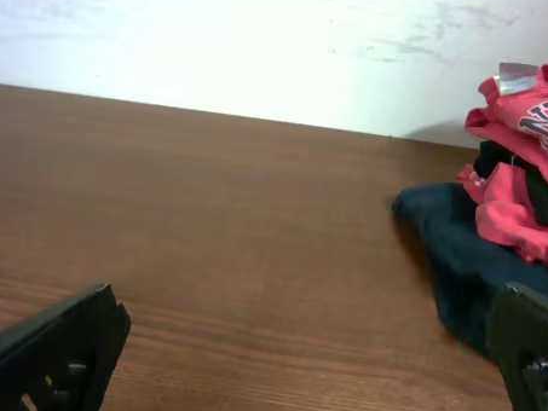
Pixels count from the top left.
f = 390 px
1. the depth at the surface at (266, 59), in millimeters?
570
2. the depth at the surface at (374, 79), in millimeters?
559
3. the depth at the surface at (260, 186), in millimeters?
462
